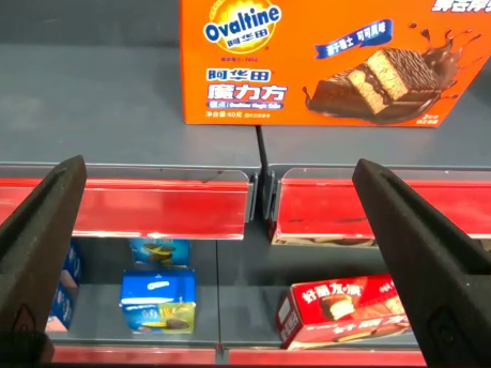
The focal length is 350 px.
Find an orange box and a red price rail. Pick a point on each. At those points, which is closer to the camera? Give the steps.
Orange box: at (338, 57), depth ≈ 19.9 cm
Red price rail: at (156, 201), depth ≈ 22.1 cm
Comparison: 19.9 < 22.1
Closer to the camera: orange box
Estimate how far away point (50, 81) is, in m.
0.273
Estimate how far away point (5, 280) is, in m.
0.074
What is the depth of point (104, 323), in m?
0.550
